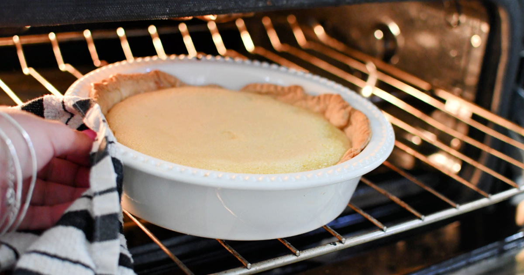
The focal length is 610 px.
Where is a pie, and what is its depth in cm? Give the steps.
Pixel: (231, 125)
Edge pixels: (101, 108), (367, 139)
Size in pixels = sqrt((367 - 101)**2 + (139 - 108)**2) = 268 px
Actual size ~ 22.8 cm
Distance from the camera = focal length * actual size / size in pixels = 610 * 22.8 / 268 = 51.9 cm
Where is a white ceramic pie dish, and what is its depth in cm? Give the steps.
Pixel: (241, 191)
Edge pixels: (68, 94), (377, 165)
Size in pixels = sqrt((377 - 68)**2 + (165 - 94)**2) = 317 px
Actual size ~ 22.7 cm
Distance from the camera = focal length * actual size / size in pixels = 610 * 22.7 / 317 = 43.7 cm
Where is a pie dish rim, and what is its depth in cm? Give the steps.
Pixel: (254, 180)
Edge pixels: (65, 94), (390, 152)
Size in pixels = sqrt((390 - 65)**2 + (152 - 94)**2) = 330 px
Actual size ~ 23.8 cm
Distance from the camera = focal length * actual size / size in pixels = 610 * 23.8 / 330 = 44.0 cm
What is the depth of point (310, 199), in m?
0.435
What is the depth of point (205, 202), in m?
0.420
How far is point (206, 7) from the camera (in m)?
0.432
